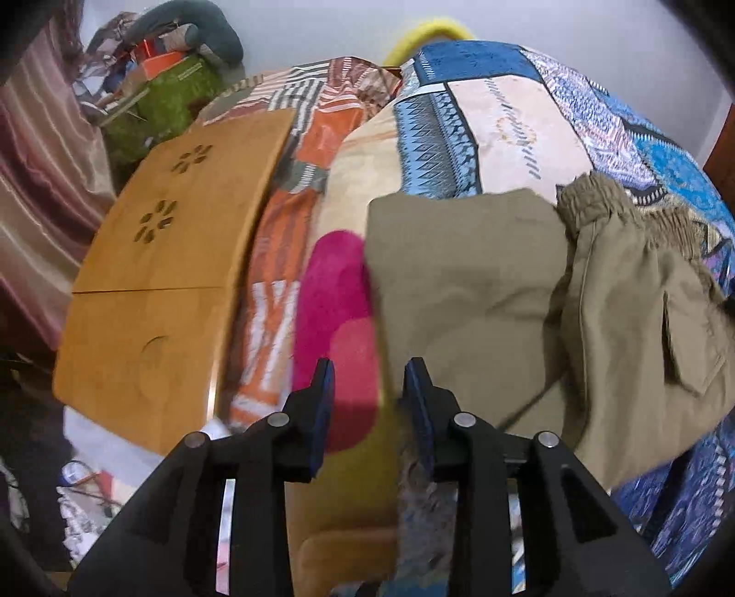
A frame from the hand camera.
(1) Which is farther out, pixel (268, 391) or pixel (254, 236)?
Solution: pixel (254, 236)
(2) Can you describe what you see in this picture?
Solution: A black two-fingered gripper is in front of a khaki garment lying on colourful patterned fabric, with a yellowish-brown wooden panel on the left and a pile of things behind it.
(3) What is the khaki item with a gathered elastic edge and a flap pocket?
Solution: It is a khaki garment that looks like a pair of shorts or pants.
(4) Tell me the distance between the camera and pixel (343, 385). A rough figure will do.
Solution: 0.15 metres
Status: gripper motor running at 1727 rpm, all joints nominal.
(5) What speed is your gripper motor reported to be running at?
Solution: My gripper motor is reported to be running at 1727 rpm.
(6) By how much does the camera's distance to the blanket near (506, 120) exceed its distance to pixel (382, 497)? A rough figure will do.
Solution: 0.15 metres
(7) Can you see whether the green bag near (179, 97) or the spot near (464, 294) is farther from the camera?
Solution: the green bag
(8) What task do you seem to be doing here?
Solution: Probably folding clothes.
